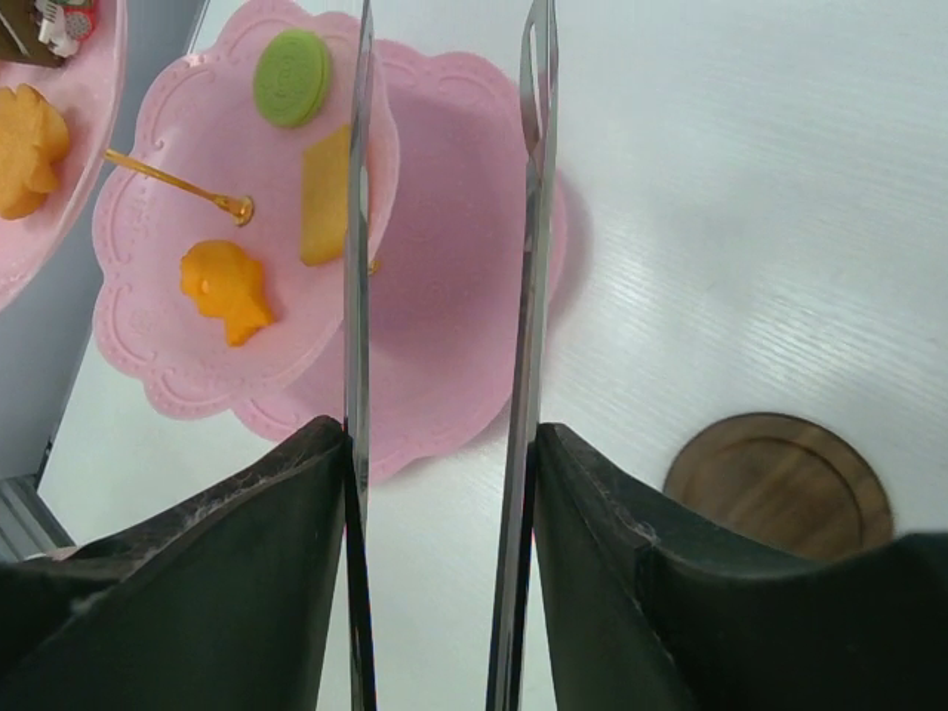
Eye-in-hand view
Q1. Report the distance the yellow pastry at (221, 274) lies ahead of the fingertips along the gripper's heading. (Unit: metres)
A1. Roughly 0.128 metres.

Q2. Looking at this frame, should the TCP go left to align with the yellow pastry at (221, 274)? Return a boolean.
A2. True

